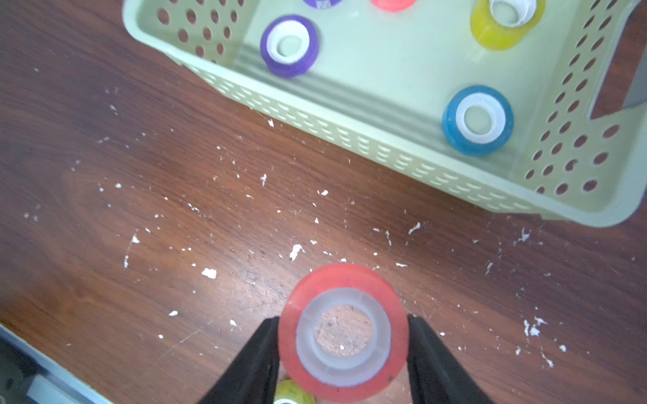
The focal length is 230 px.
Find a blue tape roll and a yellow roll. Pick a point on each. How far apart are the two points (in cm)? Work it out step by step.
Blue tape roll: at (475, 145), depth ~ 19.1 cm
Yellow roll: at (497, 37), depth ~ 19.3 cm
Gap in the image plane ~ 8.9 cm
Depth gap = 19.3 - 19.1 = 0.2 cm
Total distance = sqrt(gap in the image plane**2 + depth gap**2) = sqrt(8.9**2 + 0.2**2) = 8.9 cm
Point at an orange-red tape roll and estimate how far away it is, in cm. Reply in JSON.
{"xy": [342, 275], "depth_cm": 9.5}
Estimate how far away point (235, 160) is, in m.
0.219
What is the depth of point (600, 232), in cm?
18.6
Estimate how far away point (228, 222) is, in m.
0.214
